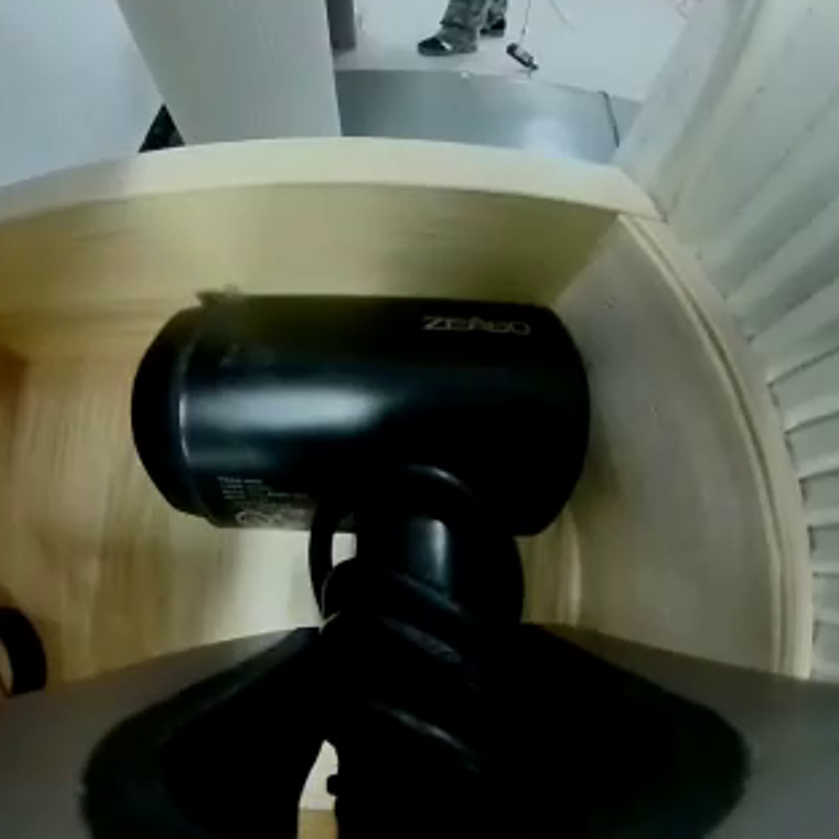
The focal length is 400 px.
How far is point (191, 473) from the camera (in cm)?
11.2
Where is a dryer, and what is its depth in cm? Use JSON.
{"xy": [363, 411], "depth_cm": 10.9}
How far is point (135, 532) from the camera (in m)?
0.155
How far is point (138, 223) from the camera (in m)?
0.087
